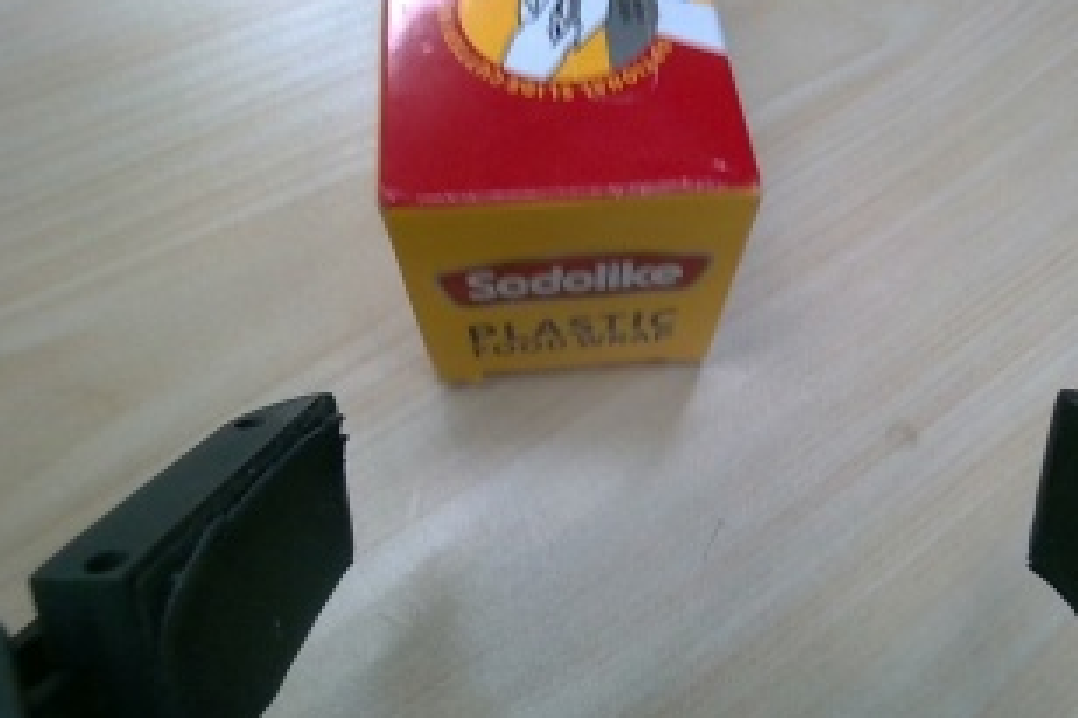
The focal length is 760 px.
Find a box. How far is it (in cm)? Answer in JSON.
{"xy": [568, 166], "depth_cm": 10.5}
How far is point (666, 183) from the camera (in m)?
0.106
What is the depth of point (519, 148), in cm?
10.6
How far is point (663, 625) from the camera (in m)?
0.131
